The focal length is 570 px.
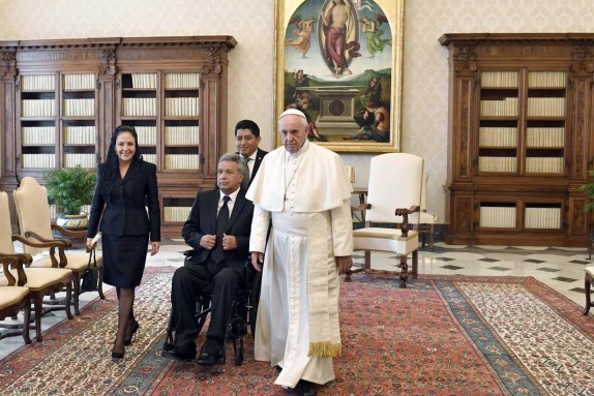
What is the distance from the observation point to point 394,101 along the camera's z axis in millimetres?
8844

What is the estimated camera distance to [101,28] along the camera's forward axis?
9241mm

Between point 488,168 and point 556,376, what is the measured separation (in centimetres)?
559

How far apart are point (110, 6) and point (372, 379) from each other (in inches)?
313

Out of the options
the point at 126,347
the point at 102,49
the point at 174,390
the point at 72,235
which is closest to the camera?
the point at 174,390

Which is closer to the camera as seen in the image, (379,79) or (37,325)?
(37,325)

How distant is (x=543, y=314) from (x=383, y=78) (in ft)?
16.5

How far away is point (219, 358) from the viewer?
11.7ft

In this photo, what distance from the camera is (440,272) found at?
6.62m

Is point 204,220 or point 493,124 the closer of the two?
point 204,220

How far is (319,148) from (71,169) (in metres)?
5.58

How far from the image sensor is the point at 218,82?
8.72 meters

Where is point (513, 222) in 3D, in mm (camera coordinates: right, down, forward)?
(3226, 369, 8547)

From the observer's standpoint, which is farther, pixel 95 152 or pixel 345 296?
pixel 95 152

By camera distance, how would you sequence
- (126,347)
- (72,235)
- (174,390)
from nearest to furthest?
(174,390), (126,347), (72,235)

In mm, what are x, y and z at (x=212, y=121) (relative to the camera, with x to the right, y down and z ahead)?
(-1286, -1168, 8744)

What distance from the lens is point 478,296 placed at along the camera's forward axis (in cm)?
545

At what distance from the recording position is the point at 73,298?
518 centimetres

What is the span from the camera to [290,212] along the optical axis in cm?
327

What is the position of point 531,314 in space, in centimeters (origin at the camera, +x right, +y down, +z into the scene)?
(196, 98, 481)

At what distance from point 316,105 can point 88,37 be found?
12.4 ft

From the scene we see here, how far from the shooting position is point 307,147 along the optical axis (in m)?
3.31

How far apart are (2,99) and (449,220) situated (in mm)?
7204
